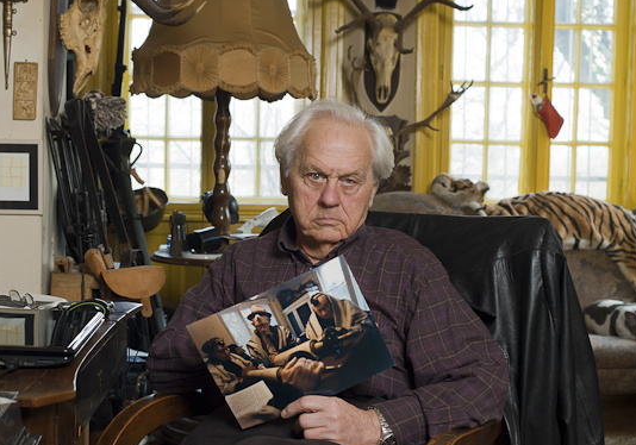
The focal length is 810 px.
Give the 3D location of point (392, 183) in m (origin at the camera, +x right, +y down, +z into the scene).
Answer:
(0.46, -0.24, 5.12)

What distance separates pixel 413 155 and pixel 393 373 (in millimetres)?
3741

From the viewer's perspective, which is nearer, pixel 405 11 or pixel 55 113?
pixel 55 113

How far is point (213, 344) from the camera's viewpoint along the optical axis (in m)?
1.36

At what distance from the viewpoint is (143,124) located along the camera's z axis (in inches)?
204

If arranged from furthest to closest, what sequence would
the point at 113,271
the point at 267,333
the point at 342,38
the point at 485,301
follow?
the point at 342,38 > the point at 113,271 > the point at 485,301 > the point at 267,333

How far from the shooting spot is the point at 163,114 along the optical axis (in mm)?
5192

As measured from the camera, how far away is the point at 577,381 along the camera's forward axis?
5.57ft

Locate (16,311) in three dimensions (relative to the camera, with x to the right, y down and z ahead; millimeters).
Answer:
(-662, 195, 1733)

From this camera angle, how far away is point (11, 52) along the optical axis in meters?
3.03

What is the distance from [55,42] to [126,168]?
819mm

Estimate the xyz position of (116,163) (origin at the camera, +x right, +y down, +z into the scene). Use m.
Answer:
(-0.94, -0.28, 3.72)

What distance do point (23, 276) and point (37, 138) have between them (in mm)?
538

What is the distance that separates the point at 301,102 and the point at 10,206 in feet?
8.46

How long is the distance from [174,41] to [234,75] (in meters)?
0.28

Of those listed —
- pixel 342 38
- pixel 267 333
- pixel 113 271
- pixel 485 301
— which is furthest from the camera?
pixel 342 38

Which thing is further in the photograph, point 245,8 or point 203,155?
point 203,155

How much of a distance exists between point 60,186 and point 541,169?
332cm

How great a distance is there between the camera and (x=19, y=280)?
307 centimetres

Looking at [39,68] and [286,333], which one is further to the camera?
[39,68]

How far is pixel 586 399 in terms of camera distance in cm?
169

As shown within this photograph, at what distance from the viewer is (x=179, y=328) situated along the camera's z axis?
5.38ft

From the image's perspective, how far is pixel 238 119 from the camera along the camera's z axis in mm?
5249
